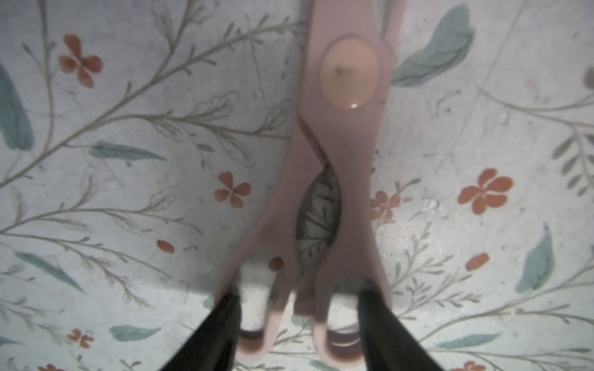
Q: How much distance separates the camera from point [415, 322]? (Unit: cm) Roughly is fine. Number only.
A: 10
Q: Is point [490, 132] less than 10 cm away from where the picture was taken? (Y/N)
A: Y.
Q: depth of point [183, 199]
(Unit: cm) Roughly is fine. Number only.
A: 8
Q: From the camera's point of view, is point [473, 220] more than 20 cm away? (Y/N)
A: N.
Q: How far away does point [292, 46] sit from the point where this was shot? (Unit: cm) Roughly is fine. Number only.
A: 6
